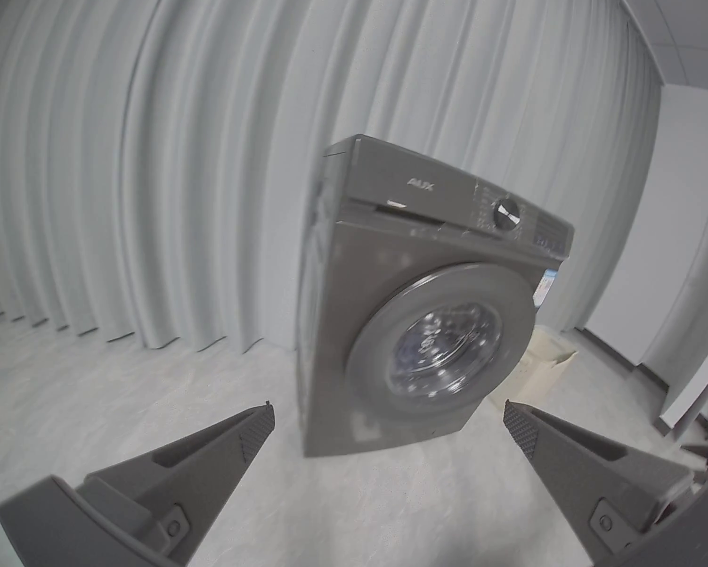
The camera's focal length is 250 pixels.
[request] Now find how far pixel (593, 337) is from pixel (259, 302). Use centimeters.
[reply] 300
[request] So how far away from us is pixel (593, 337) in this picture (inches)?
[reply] 70
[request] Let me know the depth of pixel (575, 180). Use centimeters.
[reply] 102
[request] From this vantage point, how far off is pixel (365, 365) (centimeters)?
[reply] 45
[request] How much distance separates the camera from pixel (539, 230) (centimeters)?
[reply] 42
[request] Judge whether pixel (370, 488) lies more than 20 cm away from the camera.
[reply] yes
